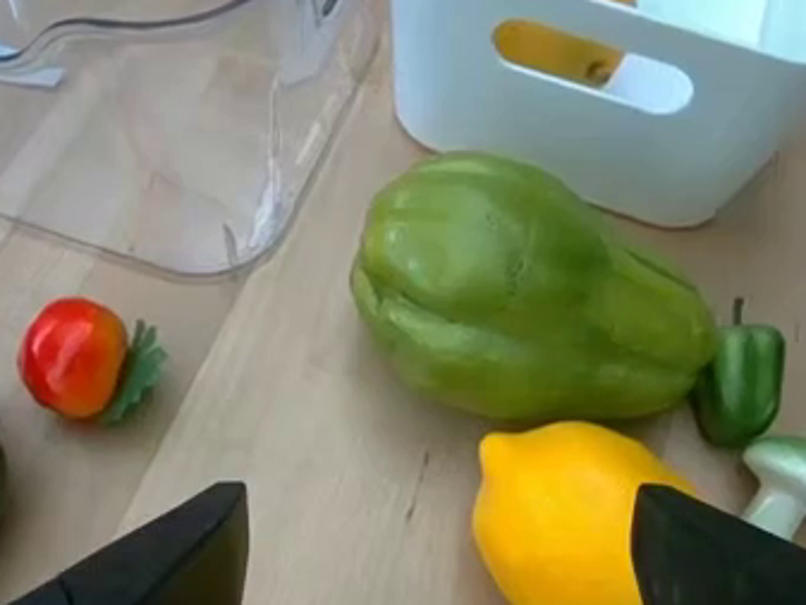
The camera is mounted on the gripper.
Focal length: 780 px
Operator: A crop window starts centred on the image; to move it farther from the small shiny red strawberry located at 75,357, should it slide left or right?
Robot: Right.
Operator: If some code reports x(the small shiny red strawberry located at 75,357) > x(the small dark green pepper located at 742,381) for this photo, which way across the image, left or right, does its x-axis run?
Robot: Left.
